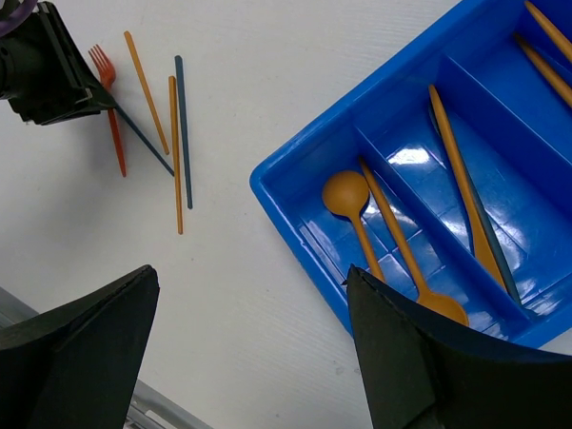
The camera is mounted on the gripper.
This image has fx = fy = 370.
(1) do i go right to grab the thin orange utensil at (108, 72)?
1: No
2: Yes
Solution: 1: No
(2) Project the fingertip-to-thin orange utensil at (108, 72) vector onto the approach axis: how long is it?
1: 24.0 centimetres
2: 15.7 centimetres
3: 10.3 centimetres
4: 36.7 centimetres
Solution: 4: 36.7 centimetres
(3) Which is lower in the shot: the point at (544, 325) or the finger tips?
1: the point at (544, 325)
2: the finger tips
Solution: 1: the point at (544, 325)
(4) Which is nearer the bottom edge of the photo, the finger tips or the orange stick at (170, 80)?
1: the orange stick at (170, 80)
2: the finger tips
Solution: 2: the finger tips
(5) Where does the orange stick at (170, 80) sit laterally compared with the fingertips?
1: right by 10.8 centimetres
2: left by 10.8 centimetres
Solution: 2: left by 10.8 centimetres
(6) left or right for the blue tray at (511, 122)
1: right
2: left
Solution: 1: right
